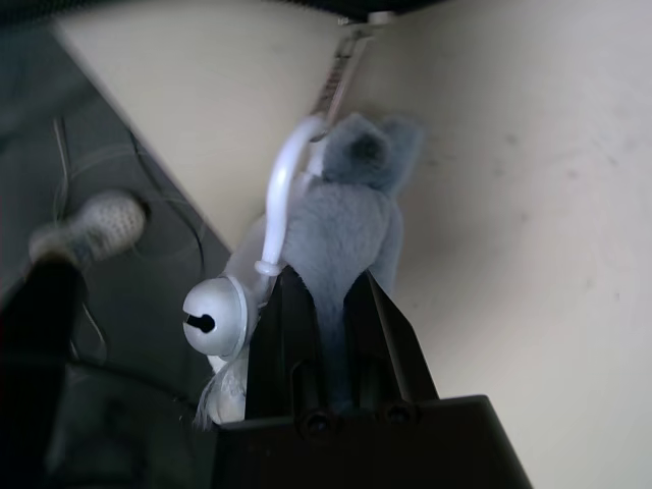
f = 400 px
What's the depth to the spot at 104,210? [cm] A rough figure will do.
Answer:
101 centimeters
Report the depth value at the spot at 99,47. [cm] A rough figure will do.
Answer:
13 centimeters
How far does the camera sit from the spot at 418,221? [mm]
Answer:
174 millimeters
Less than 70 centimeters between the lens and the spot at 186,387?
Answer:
No
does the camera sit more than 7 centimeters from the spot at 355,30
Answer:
Yes
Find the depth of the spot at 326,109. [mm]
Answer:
144 millimeters
